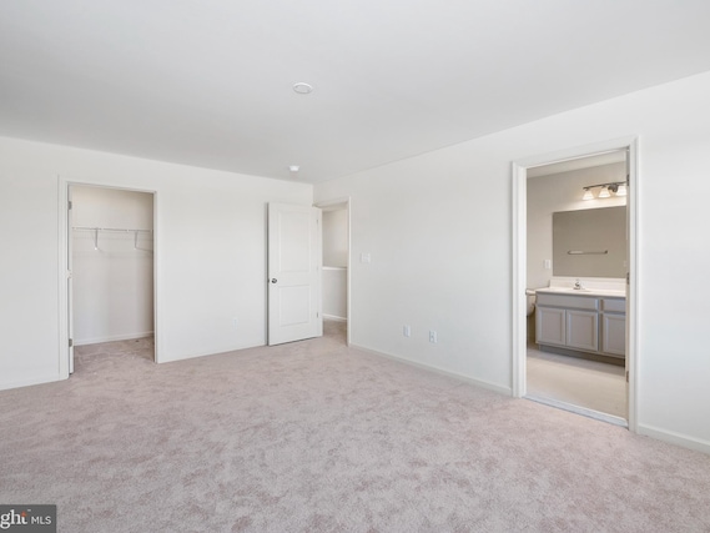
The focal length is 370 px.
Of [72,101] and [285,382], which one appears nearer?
[72,101]

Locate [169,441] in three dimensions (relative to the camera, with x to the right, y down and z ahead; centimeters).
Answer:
(-126, 119, 258)

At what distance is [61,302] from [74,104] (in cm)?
212

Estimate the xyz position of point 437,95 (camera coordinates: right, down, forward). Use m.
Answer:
(0.59, -1.22, 2.62)

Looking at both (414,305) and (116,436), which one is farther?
(414,305)

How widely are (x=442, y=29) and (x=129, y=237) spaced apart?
18.5 feet

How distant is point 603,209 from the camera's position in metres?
4.63

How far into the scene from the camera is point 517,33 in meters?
1.89

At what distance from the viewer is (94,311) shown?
561 centimetres

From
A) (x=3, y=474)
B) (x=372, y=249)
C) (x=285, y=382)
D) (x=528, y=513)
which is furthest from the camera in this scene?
(x=372, y=249)

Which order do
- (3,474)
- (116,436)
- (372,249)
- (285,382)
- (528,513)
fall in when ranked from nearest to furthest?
(528,513) < (3,474) < (116,436) < (285,382) < (372,249)

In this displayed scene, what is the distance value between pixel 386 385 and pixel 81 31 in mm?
3333

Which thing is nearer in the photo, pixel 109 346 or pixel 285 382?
pixel 285 382

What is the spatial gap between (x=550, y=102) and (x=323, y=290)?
6.01 m

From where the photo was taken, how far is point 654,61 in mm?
2132

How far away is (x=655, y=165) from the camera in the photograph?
2455 millimetres

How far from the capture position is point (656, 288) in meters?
2.47

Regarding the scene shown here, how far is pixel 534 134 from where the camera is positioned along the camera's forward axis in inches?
122

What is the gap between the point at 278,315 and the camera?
5.34 m

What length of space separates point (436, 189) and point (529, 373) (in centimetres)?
222

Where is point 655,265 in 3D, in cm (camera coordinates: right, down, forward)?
(207, -1, 246)

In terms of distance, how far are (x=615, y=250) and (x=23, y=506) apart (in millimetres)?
5736

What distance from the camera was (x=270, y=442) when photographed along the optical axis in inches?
99.6
